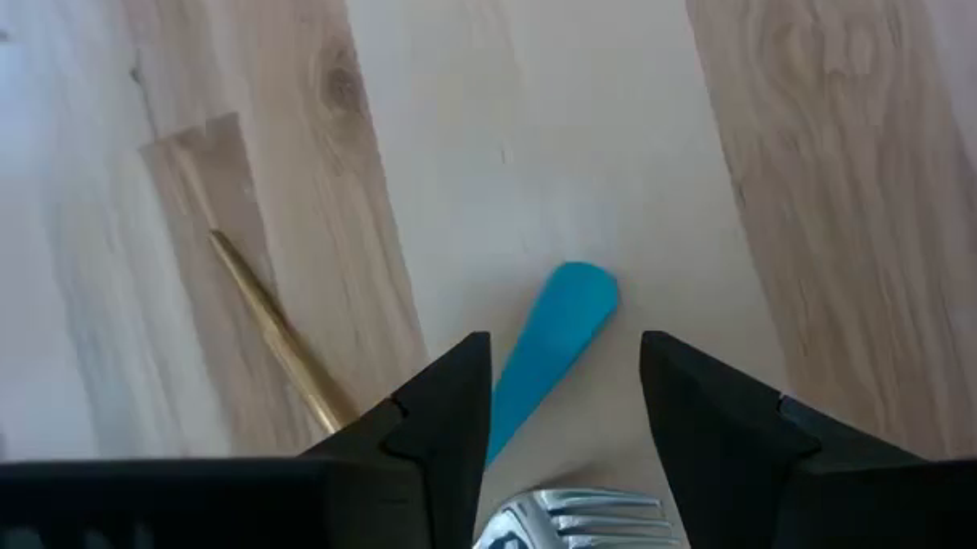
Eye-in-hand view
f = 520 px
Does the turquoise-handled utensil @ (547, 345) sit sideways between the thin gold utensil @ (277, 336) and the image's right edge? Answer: yes
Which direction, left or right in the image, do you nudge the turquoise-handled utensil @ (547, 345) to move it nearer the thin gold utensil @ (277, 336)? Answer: left
